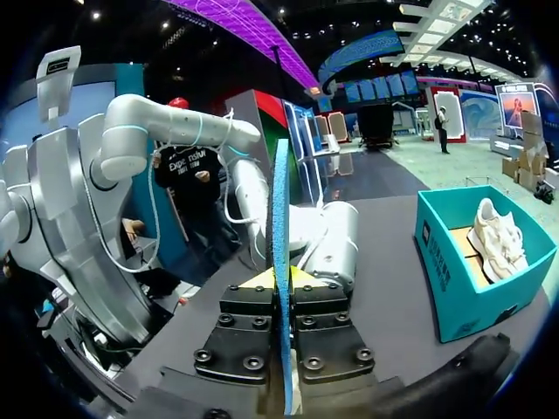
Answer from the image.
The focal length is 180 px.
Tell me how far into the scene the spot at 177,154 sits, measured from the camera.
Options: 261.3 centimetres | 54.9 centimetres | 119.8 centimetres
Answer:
119.8 centimetres
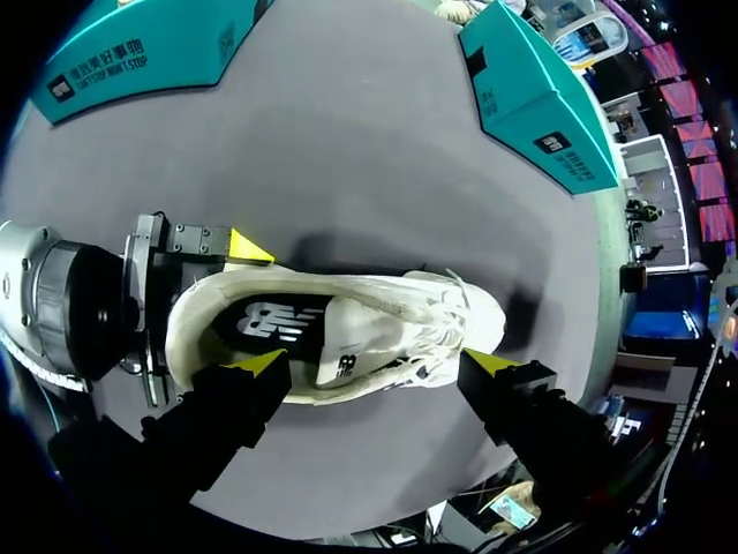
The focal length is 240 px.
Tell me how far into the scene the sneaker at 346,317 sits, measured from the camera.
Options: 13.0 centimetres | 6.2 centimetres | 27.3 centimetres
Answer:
13.0 centimetres
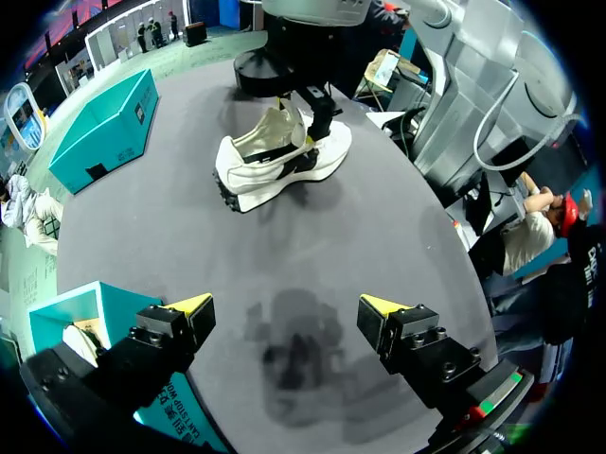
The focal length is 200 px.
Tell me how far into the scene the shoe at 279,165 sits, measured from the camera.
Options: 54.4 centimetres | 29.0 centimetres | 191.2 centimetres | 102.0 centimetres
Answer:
29.0 centimetres
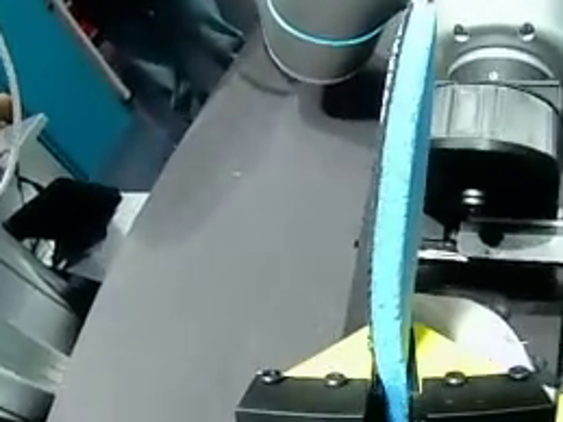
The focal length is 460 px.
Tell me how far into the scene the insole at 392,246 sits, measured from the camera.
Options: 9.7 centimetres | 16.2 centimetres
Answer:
9.7 centimetres
